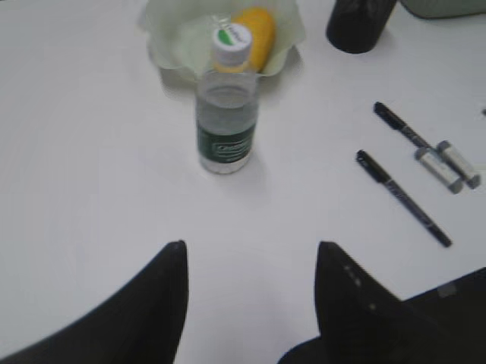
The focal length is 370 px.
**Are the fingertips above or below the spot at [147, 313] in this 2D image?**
The fingertips appear above the spot at [147, 313] in the 2D image.

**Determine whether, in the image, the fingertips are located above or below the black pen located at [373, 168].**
The fingertips appear below the black pen located at [373, 168] in the image.

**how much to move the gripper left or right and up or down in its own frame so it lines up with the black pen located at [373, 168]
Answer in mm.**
Move the gripper 147 mm to the right and 83 mm down.

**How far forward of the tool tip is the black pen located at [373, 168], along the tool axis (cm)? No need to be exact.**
30 cm more.

